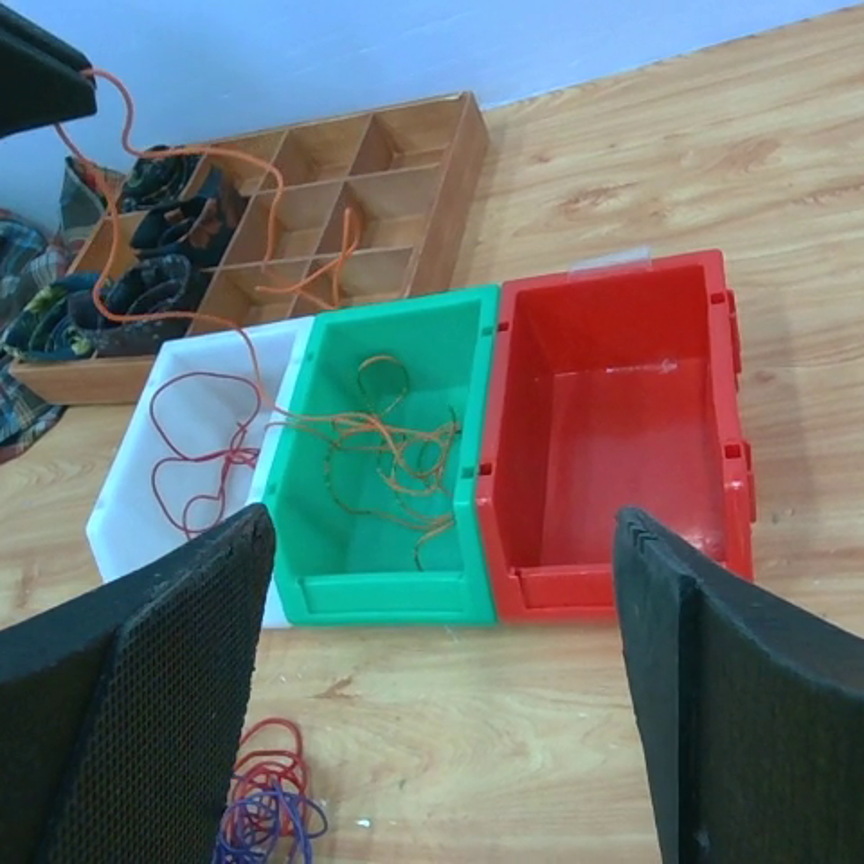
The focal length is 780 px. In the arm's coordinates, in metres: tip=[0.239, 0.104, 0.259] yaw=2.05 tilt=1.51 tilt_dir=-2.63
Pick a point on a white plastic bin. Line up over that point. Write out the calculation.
White plastic bin: at (204, 405)
Where the gripper would land: (661, 791)
Gap right in the picture ≈ -0.272 m
Gap up in the picture ≈ 0.254 m
Picture right, in the arm's axes = (cos(yaw), sin(yaw)) = (cos(2.05), sin(2.05)) = (-0.461, 0.887)
Picture up, in the arm's axes = (-sin(yaw), cos(yaw)) = (-0.887, -0.461)
Move = gap right · picture right + gap up · picture up = -0.272 · (-0.461, 0.887) + 0.254 · (-0.887, -0.461) = (-0.100, -0.358) m
Goal = tip + move = (0.239, 0.104) + (-0.100, -0.358) = (0.139, -0.254) m
Length of the move = √((-0.100)² + (-0.358)²) = 0.372 m
Lined up to begin with (within 0.02 m)? 0.372 ≥ 0.02, so no
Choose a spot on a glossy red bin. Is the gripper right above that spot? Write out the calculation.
Glossy red bin: at (612, 432)
Where the gripper would land: (661, 791)
Gap right in the picture ≈ -0.002 m
Gap up in the picture ≈ 0.191 m
Picture right, in the arm's axes = (cos(yaw), sin(yaw)) = (cos(2.05), sin(2.05)) = (-0.461, 0.887)
Picture up, in the arm's axes = (-sin(yaw), cos(yaw)) = (-0.887, -0.461)
Move = gap right · picture right + gap up · picture up = -0.002 · (-0.461, 0.887) + 0.191 · (-0.887, -0.461) = (-0.168, -0.090) m
Goal = tip + move = (0.239, 0.104) + (-0.168, -0.090) = (0.071, 0.014) m
Length of the move = √((-0.168)² + (-0.090)²) = 0.191 m
Lined up (within 0.02 m)? 0.191 ≥ 0.02, so no
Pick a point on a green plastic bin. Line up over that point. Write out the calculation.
Green plastic bin: at (351, 580)
Where the gripper would land: (661, 791)
Gap right in the picture ≈ -0.139 m
Gap up in the picture ≈ 0.101 m
Picture right, in the arm's axes = (cos(yaw), sin(yaw)) = (cos(2.05), sin(2.05)) = (-0.461, 0.887)
Picture up, in the arm's axes = (-sin(yaw), cos(yaw)) = (-0.887, -0.461)
Move = gap right · picture right + gap up · picture up = -0.139 · (-0.461, 0.887) + 0.101 · (-0.887, -0.461) = (-0.026, -0.170) m
Goal = tip + move = (0.239, 0.104) + (-0.026, -0.170) = (0.213, -0.066) m
Length of the move = √((-0.026)² + (-0.170)²) = 0.172 m
Lined up to begin with (within 0.02 m)? 0.172 ≥ 0.02, so no
